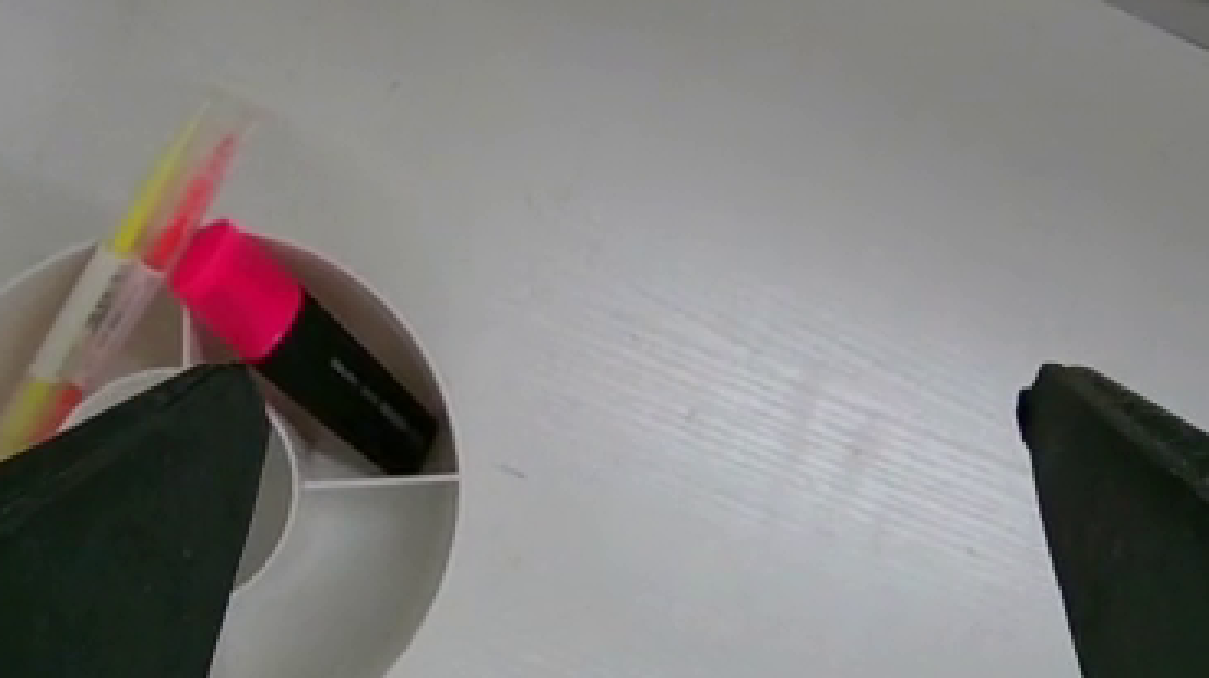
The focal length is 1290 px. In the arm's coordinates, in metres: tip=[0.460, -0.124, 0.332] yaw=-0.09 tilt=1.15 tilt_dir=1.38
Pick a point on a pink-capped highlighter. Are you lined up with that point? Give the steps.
Pink-capped highlighter: pixel (309, 348)
Spot straight below the gripper: (472, 513)
Gap right in the image ≈ -0.053 m
Gap up in the image ≈ 0.041 m
Image right, in the arm's axes = (cos(yaw), sin(yaw)) = (cos(-0.09), sin(-0.09)) = (0.996, -0.090)
Image up, in the arm's axes = (-sin(yaw), cos(yaw)) = (0.090, 0.996)
Move = gap right × image right + gap up × image up = -0.053 × (0.996, -0.090) + 0.041 × (0.090, 0.996) = (-0.049, 0.046) m
New position = tip + move = (0.460, -0.124) + (-0.049, 0.046) = (0.411, -0.078) m
Distance to move = √((-0.049)² + 0.046²) = 0.067 m
Lined up (within 0.02 m)? 0.067 ≥ 0.02, so no
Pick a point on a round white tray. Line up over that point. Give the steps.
Round white tray: pixel (375, 594)
Spot straight below the gripper: (472, 513)
Gap right in the image ≈ -0.031 m
Gap up in the image ≈ -0.026 m
Image right, in the arm's axes = (cos(yaw), sin(yaw)) = (cos(-0.09), sin(-0.09)) = (0.996, -0.090)
Image up, in the arm's axes = (-sin(yaw), cos(yaw)) = (0.090, 0.996)
Move = gap right × image right + gap up × image up = -0.031 × (0.996, -0.090) + (-0.026) × (0.090, 0.996) = (-0.033, -0.023) m
New position = tip + move = (0.460, -0.124) + (-0.033, -0.023) = (0.427, -0.147) m
Distance to move = √((-0.033)² + (-0.023)²) = 0.040 m
Lined up already (within 0.02 m)? 0.040 ≥ 0.02, so no
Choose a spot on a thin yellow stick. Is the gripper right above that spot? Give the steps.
Thin yellow stick: pixel (70, 339)
Spot straight below the gripper: (472, 513)
Gap right in the image ≈ -0.113 m
Gap up in the image ≈ 0.040 m
Image right, in the arm's axes = (cos(yaw), sin(yaw)) = (cos(-0.09), sin(-0.09)) = (0.996, -0.090)
Image up, in the arm's axes = (-sin(yaw), cos(yaw)) = (0.090, 0.996)
Move = gap right × image right + gap up × image up = -0.113 × (0.996, -0.090) + 0.040 × (0.090, 0.996) = (-0.109, 0.050) m
New position = tip + move = (0.460, -0.124) + (-0.109, 0.050) = (0.351, -0.074) m
Distance to move = √((-0.109)² + 0.050²) = 0.120 m
Lined up (within 0.02 m)? 0.120 ≥ 0.02, so no
